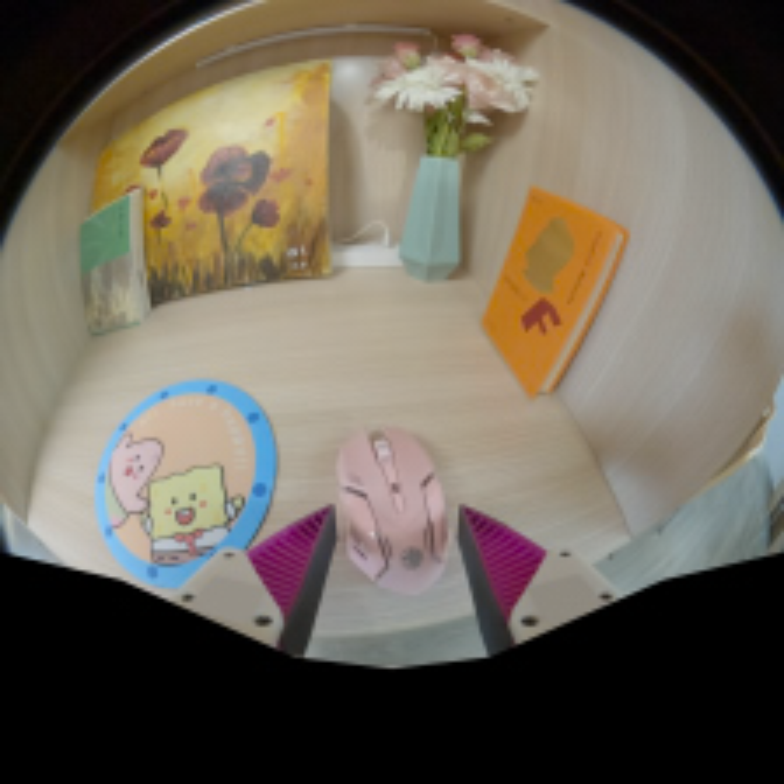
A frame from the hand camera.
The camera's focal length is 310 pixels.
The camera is 21 cm above the table.
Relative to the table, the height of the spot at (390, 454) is 4 cm.
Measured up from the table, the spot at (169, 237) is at 11 cm.
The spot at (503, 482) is 0 cm above the table.
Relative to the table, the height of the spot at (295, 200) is 13 cm.
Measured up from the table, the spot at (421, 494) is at 4 cm.
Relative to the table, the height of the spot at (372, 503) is 4 cm.
